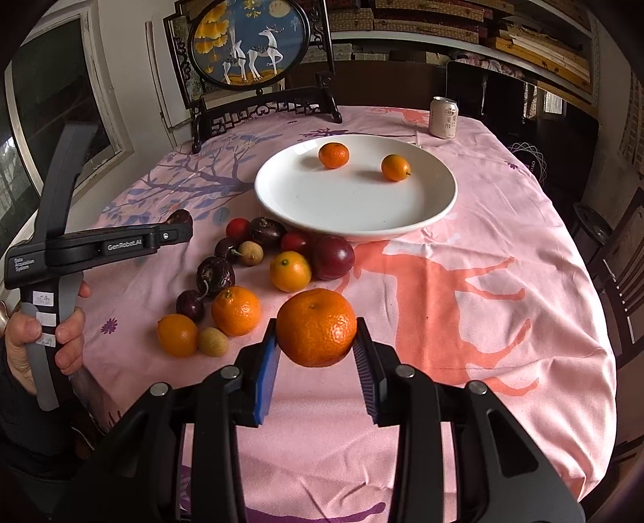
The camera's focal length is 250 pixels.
the spot at pixel column 464, row 182 depth value: 31 cm
nearer item, the mandarin at column 317, row 327 vs the spot at pixel column 403, row 399: the spot at pixel column 403, row 399
the spot at pixel column 292, row 213 to the mandarin at column 317, row 327 straight line: 20 cm
